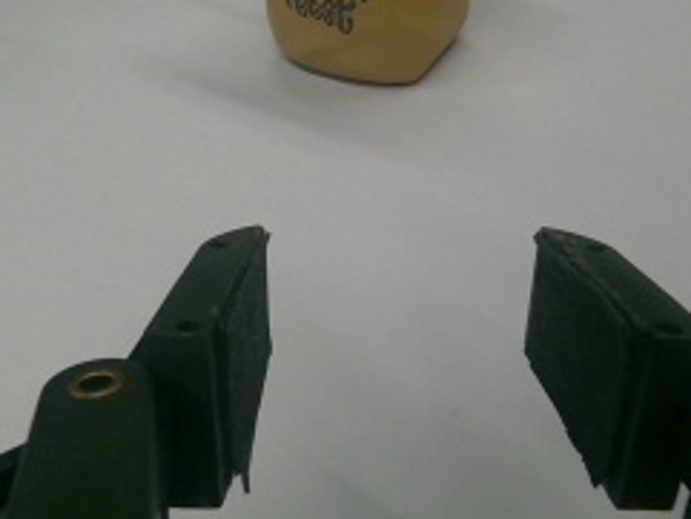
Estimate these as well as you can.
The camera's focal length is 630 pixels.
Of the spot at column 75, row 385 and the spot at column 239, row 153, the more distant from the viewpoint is the spot at column 239, row 153.
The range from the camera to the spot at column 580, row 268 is 87 mm.
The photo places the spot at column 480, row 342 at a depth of 173 mm.
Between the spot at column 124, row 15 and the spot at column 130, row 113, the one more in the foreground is the spot at column 130, row 113.
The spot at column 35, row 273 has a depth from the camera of 208 mm.
